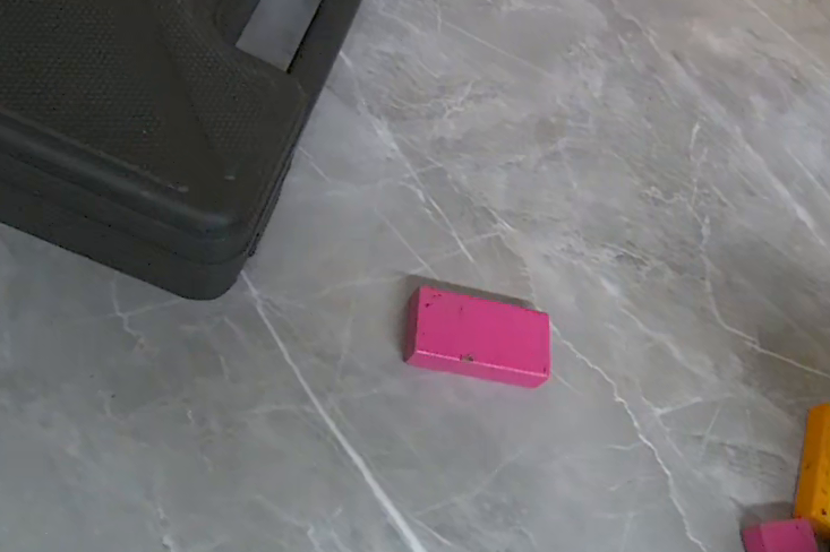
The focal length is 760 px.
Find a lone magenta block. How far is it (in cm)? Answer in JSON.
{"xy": [479, 336], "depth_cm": 31.5}
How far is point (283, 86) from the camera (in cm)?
27.0
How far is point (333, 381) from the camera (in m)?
0.299
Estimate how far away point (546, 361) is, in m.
0.321
